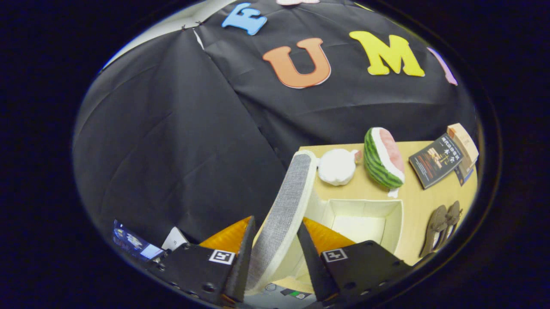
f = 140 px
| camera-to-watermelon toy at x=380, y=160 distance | 0.374 m |
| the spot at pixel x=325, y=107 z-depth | 0.666 m |
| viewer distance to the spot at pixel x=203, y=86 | 0.590 m |
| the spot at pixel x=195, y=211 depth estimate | 0.661 m |
